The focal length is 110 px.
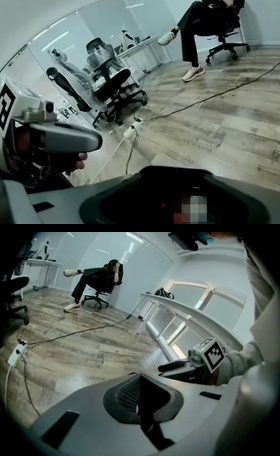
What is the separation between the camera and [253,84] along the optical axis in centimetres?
51.4

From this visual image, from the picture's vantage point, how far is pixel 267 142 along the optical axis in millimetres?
242

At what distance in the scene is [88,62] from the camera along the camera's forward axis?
1.776 meters

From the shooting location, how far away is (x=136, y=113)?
1.269 meters

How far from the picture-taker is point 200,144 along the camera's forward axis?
48.3cm

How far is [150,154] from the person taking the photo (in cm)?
65.9

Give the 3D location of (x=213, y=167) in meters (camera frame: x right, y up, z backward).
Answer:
(0.306, -0.240, -0.354)

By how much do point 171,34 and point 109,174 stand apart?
4.936 feet

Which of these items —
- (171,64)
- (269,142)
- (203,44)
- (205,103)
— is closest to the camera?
(269,142)

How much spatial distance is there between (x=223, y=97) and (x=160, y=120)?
0.531 meters

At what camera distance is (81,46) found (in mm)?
2202

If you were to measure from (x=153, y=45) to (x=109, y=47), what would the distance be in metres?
1.451

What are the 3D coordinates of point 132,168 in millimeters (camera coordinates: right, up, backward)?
(-66, -365, -665)

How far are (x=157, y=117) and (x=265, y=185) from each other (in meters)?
0.843

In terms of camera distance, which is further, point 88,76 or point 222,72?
point 88,76

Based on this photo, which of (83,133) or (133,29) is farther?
(133,29)

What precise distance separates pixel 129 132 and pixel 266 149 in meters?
0.976

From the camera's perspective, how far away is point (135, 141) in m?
0.868

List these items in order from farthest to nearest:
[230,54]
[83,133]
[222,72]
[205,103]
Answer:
1. [230,54]
2. [222,72]
3. [205,103]
4. [83,133]

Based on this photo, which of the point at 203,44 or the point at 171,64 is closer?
the point at 203,44

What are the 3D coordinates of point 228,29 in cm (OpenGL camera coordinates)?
(91.2, 100.5, -81.7)

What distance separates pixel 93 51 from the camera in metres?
1.710

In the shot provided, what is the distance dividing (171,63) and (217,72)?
5.343 feet
